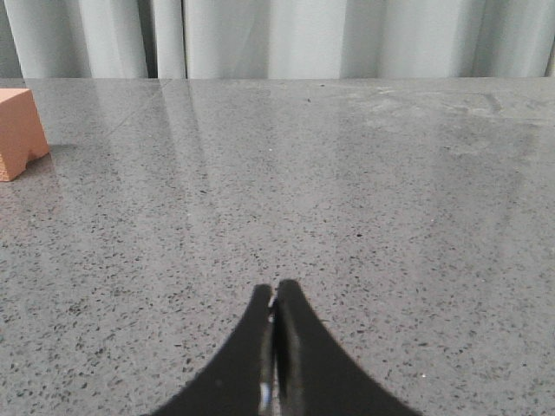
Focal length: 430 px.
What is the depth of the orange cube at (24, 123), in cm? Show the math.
Real size ~ 6.8 cm
Opposite edges: (24, 88), (24, 169)
Apparent size = 169 - 88 = 81 px
Distance from the camera = focal length * real size / apparent size = 430 * 6.8 / 81 = 36.1 cm
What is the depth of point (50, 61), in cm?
66.2
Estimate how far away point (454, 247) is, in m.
0.262
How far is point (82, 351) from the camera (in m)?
0.196
